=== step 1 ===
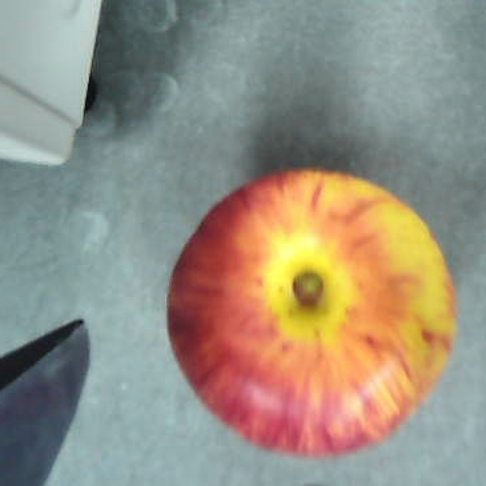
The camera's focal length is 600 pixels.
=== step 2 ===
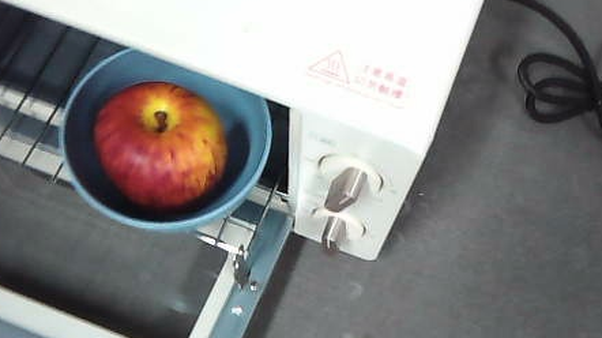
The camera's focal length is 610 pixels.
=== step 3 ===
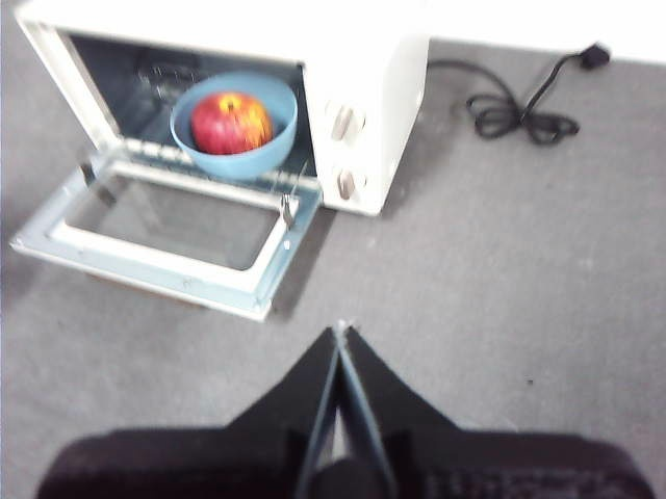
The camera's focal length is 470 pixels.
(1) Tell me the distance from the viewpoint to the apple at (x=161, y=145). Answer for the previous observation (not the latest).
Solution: Somewhere near 33.2 cm.
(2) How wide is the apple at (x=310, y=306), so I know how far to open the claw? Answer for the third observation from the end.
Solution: It's about 7.0 cm across.
